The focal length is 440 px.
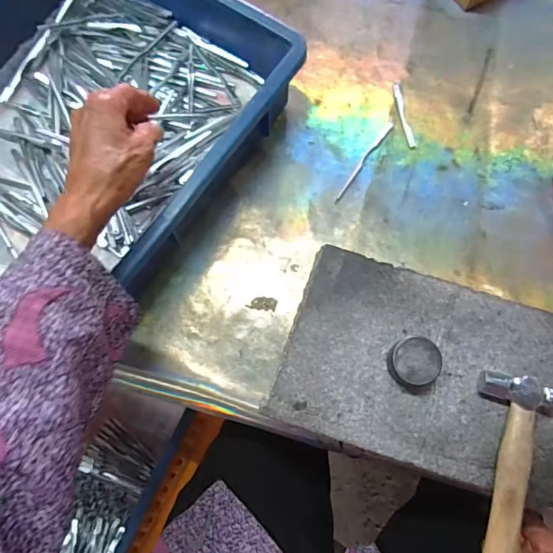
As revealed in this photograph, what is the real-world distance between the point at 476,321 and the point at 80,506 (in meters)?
0.55

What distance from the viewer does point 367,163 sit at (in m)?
0.46

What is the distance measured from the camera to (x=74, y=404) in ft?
0.86

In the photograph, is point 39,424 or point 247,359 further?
point 247,359

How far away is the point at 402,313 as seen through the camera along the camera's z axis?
357mm

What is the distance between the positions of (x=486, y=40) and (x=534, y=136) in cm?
13.2

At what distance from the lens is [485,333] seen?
0.35m

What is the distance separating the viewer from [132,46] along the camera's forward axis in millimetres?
495

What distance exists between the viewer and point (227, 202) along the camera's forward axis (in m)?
0.46

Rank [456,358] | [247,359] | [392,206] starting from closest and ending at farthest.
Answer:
1. [456,358]
2. [247,359]
3. [392,206]

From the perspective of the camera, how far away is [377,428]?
32.9 centimetres

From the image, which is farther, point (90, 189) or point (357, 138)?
point (357, 138)

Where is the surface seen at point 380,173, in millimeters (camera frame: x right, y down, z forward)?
(110, -106, 461)

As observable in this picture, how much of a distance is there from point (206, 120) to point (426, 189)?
0.783 ft

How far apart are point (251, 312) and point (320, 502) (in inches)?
9.13

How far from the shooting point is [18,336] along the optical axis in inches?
10.32

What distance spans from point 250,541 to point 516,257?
1.229ft

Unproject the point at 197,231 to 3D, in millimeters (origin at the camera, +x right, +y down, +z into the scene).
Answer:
(-79, -43, 450)

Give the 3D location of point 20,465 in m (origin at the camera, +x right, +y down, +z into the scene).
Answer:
(-0.137, 0.102, 0.235)

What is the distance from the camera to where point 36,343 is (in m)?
0.26

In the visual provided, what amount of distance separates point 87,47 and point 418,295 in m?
0.44

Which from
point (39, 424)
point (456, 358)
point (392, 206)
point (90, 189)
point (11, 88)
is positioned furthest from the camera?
point (11, 88)

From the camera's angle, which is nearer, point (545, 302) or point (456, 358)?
point (456, 358)
